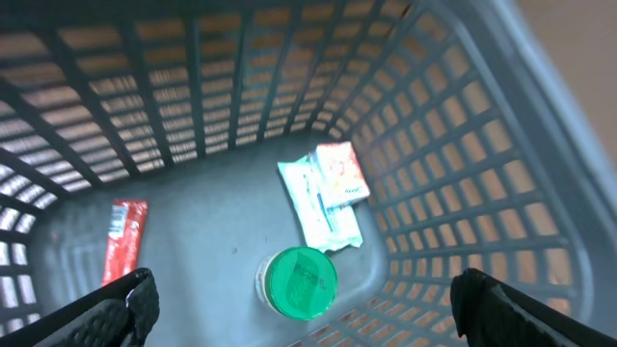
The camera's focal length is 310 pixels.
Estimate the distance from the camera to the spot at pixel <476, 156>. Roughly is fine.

266 mm.

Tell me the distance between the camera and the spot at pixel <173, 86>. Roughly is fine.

232 mm.

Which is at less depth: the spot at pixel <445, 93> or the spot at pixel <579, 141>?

The spot at pixel <579, 141>.

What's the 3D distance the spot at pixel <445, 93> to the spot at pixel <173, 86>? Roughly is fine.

224 mm.

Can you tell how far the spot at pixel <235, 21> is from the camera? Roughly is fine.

201 mm.

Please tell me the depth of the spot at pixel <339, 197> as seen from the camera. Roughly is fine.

367 mm.

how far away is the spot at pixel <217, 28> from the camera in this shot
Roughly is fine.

200 mm.

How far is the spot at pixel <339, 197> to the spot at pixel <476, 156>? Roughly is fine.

154 mm.

